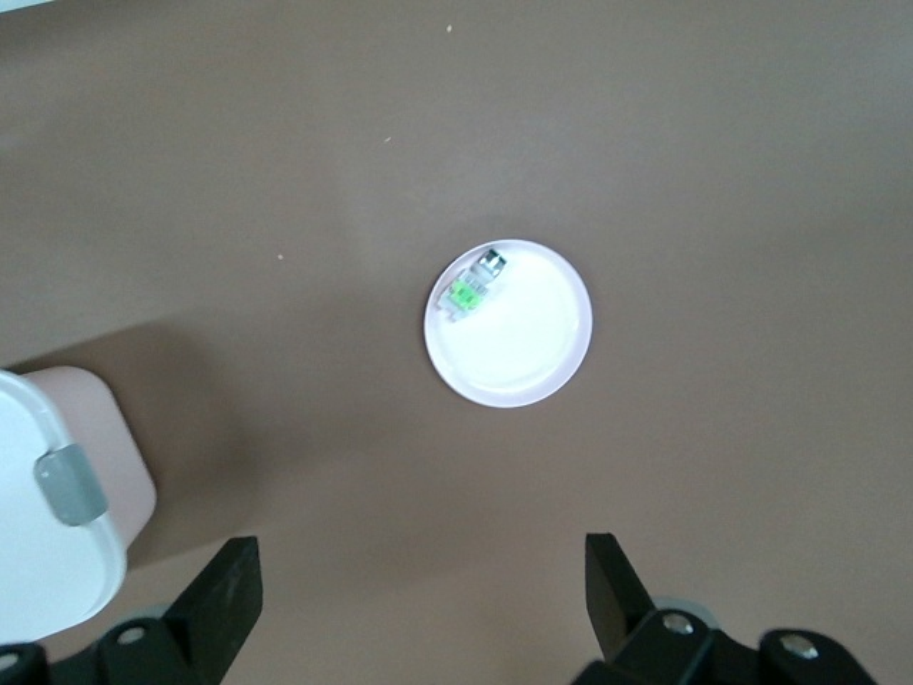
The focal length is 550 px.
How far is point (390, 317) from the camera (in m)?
0.609
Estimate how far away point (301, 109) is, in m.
0.564
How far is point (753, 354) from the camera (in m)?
0.656
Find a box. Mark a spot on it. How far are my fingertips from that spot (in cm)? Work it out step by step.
Where the fingertips would meet: pixel (423, 545), depth ≈ 16.4 cm
Box: pixel (59, 500), depth ≈ 45.0 cm
Forward = object depth - fingertip depth = 45.0 - 16.4 = 28.6 cm
Right of the fingertips ≈ -31.9 cm
Down from the fingertips ≈ 6.8 cm
Distance = √(forward² + right² + down²) = √(28.6² + (-31.9)² + 6.8²) = 43.4 cm
